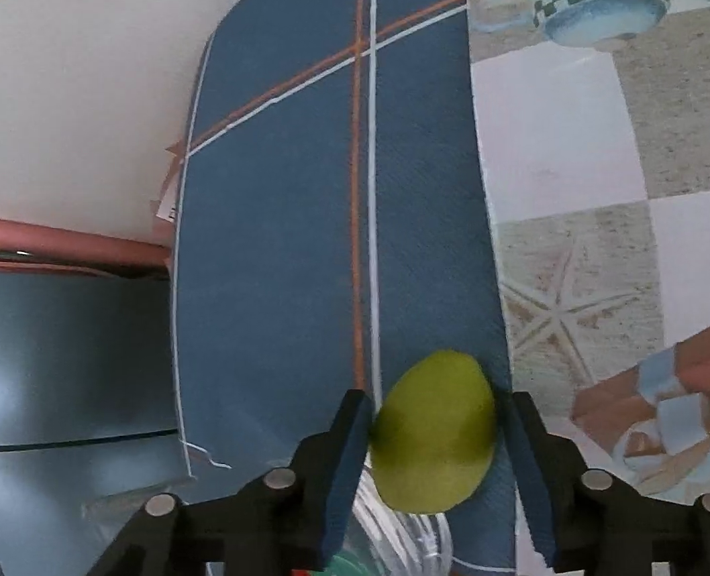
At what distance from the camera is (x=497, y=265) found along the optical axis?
0.122 metres

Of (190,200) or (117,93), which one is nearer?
(190,200)

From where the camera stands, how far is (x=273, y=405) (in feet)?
0.675

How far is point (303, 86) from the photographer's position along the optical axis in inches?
8.21

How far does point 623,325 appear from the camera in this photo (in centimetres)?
9.6

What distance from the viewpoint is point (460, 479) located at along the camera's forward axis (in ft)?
0.352

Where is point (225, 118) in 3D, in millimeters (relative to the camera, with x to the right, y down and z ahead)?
(-96, -119, 268)

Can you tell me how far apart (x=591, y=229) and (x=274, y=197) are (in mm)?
161

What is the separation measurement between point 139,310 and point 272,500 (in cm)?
111.8

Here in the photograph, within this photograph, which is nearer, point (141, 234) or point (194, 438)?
point (194, 438)

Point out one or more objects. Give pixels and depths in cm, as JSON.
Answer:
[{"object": "blue cloth", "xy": [325, 196], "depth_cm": 18.6}, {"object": "small green fruit", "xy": [434, 441], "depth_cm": 10.6}]

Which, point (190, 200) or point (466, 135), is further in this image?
point (190, 200)

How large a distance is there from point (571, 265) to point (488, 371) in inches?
1.75

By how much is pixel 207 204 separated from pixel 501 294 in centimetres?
21.8

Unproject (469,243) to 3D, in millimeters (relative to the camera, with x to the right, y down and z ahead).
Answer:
(38, -15, 134)

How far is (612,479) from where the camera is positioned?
0.066 metres

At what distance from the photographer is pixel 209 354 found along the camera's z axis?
255 millimetres

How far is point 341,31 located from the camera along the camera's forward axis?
0.630 feet
